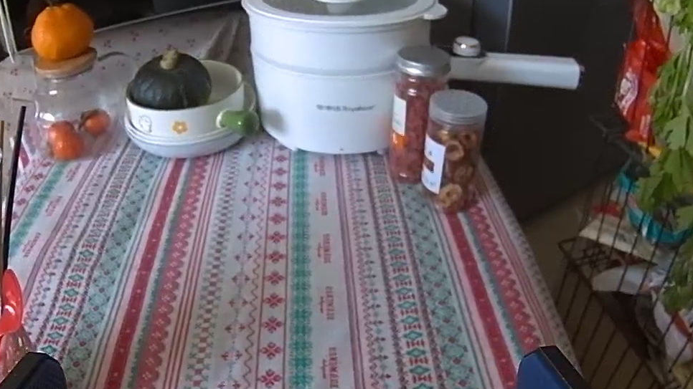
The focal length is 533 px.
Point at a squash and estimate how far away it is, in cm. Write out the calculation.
Location: (177, 104)
Edges: (132, 79), (211, 79)
Apparent span = 211 - 132 = 79 px
Physical span: about 10.0 cm
Depth = focal length * physical span / apparent span = 533 * 10.0 / 79 = 67.5 cm
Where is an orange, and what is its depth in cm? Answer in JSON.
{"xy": [62, 32], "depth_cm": 59.8}
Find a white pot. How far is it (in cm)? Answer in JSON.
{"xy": [334, 67], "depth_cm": 57.0}
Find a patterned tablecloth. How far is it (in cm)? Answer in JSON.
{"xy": [292, 354], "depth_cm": 41.4}
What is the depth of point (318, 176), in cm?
62.1
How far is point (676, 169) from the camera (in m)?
0.290
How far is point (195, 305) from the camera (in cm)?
46.3
